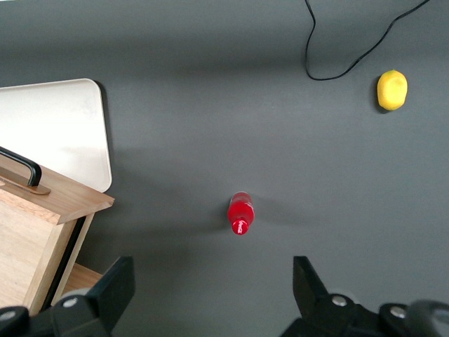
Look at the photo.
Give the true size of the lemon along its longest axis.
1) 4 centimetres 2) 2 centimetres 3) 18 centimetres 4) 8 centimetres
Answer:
4)
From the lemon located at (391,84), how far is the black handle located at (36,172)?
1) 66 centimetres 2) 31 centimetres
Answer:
1)
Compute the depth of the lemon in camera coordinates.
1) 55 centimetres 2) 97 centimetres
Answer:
1)
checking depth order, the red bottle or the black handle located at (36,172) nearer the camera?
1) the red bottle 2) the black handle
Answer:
2)
